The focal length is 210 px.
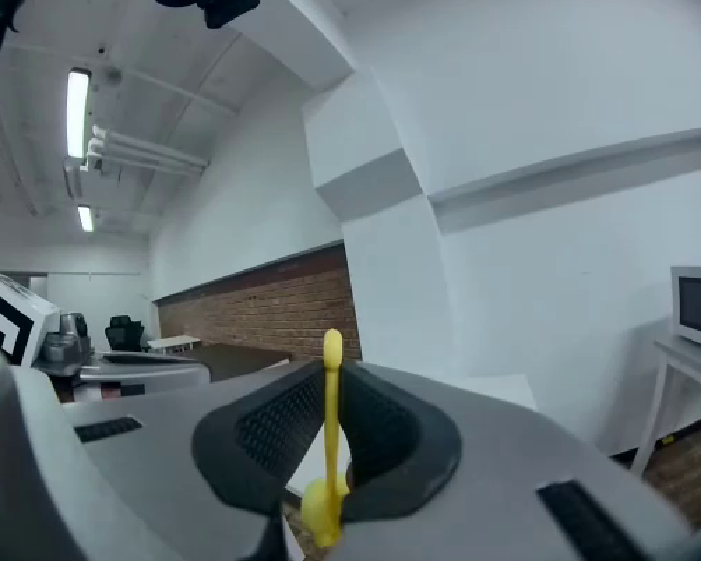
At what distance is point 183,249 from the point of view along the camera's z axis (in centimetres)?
215.6

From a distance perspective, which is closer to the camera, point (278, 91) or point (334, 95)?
point (334, 95)

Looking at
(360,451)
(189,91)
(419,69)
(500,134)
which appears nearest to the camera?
(360,451)

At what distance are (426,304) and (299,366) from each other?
2.381ft

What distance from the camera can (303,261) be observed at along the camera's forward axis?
1.291m

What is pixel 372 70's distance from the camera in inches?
25.18

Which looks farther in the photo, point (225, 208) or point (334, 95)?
point (225, 208)

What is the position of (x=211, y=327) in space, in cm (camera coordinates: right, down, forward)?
(-151.3, 54.9, 204.9)

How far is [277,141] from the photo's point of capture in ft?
3.987

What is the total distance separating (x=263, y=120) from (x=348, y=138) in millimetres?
1140

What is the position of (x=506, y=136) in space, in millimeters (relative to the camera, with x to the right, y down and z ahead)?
(581, -505, 570)

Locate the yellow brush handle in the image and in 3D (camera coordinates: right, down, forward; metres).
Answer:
(331,429), at (-0.009, 0.078, 0.100)

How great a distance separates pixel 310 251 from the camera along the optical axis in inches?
46.20

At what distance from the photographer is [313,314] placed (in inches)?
50.24

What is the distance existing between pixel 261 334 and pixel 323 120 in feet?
4.903

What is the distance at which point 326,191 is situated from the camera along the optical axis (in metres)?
0.811

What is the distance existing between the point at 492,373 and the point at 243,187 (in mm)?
1915

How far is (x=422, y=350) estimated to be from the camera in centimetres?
77.9
